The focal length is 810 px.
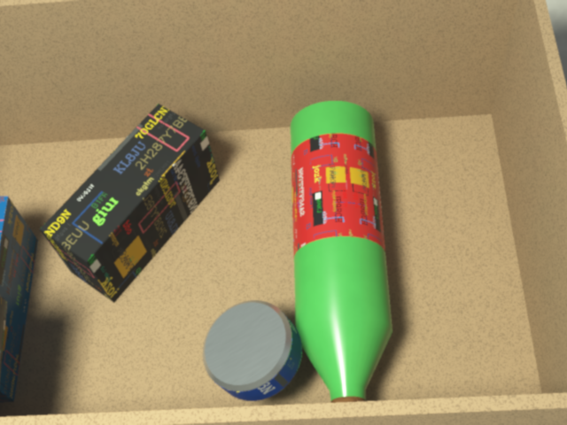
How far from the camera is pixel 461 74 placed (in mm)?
835

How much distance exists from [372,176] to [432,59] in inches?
5.40

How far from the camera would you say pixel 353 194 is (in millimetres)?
761

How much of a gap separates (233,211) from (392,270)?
0.181 m

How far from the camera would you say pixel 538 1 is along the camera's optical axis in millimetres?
686

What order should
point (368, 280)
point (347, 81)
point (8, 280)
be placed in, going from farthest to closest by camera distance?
point (347, 81), point (8, 280), point (368, 280)

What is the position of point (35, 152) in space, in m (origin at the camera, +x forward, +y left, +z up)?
(0.922, 0.283, 0.068)

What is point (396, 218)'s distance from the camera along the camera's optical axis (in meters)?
0.841

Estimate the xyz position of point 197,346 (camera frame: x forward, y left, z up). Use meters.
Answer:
(0.789, 0.085, -0.131)

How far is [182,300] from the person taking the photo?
0.815m

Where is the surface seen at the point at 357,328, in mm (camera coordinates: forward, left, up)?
(699, -64, -101)

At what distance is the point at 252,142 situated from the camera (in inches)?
35.58

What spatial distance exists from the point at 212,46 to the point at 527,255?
0.364m

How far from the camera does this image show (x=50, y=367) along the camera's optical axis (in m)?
0.792

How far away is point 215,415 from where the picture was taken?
0.533 m

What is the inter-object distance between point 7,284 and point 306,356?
0.966 feet

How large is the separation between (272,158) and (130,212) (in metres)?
0.196

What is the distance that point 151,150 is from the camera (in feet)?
2.595

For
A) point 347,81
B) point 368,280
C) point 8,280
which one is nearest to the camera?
point 368,280

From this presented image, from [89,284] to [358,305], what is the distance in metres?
0.293

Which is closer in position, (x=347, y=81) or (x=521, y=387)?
(x=521, y=387)

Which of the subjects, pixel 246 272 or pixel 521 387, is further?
pixel 246 272
